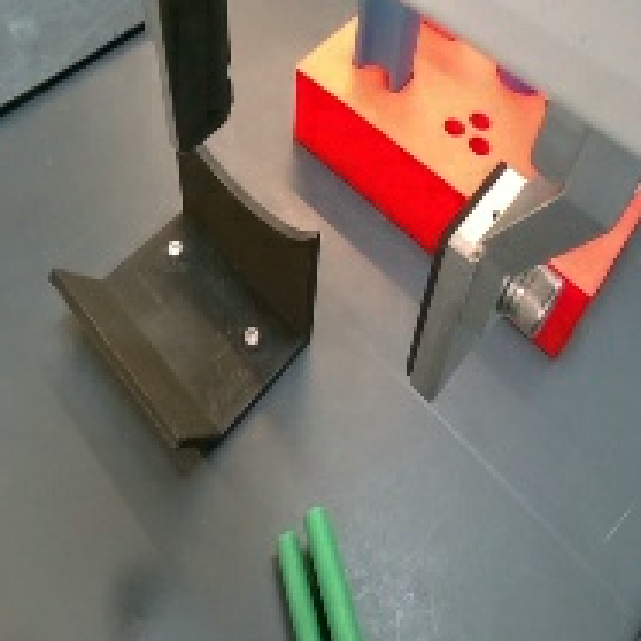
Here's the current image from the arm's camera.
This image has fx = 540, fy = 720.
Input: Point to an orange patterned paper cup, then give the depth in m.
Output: This photo doesn't show any orange patterned paper cup.
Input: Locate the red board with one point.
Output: (418, 132)
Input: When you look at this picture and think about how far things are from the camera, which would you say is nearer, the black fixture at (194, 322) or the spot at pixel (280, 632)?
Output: the spot at pixel (280, 632)
